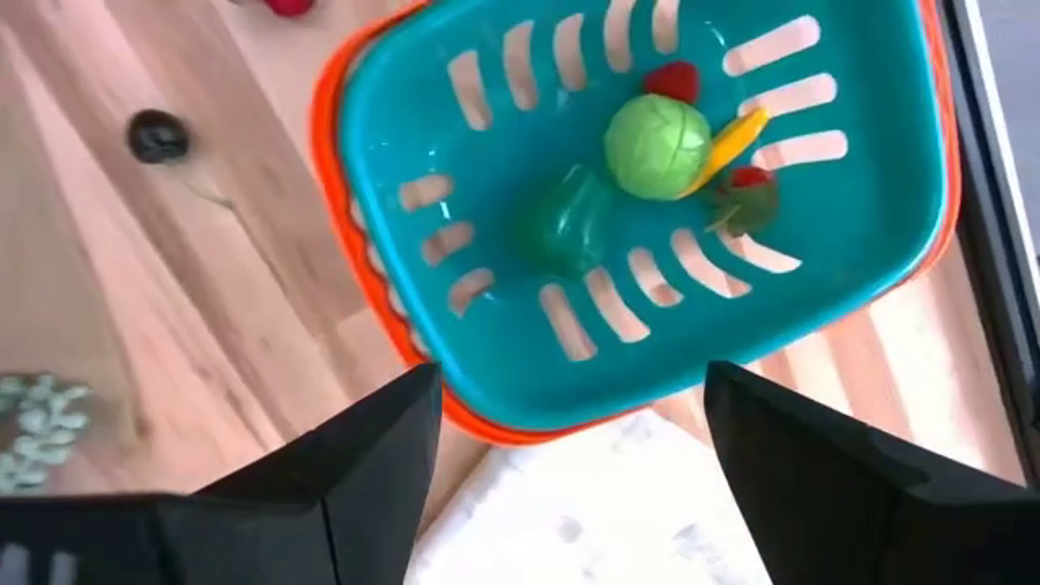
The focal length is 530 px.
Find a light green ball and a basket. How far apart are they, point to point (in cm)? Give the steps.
Light green ball: pixel (658, 143), depth: about 24.4 cm
Basket: pixel (489, 163), depth: about 27.5 cm
Difference across the image: about 8.0 cm
Depth difference = 27.5 - 24.4 = 3.1 cm
Distance = sqrt(difference across the image^2 + depth difference^2) = sqrt(8.0^2 + 3.1^2) = 8.6 cm
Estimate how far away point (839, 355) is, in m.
0.325
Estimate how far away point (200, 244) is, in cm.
26.7
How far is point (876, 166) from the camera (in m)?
0.232
